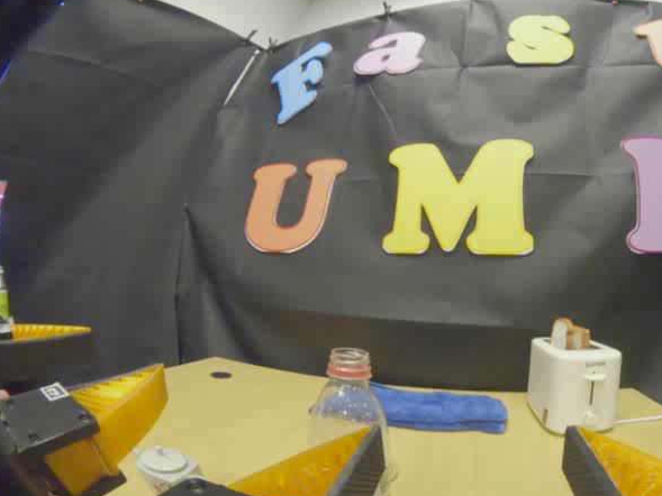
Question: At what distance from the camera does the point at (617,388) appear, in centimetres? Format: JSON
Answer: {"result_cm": 38.3}

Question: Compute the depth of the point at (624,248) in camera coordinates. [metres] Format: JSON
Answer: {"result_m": 0.547}

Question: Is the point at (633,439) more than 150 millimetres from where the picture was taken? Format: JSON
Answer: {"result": true}

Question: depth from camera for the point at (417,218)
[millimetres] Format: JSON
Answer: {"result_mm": 844}

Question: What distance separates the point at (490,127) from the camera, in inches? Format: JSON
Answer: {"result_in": 31.1}

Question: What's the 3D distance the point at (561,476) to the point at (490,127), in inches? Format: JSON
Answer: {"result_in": 33.6}

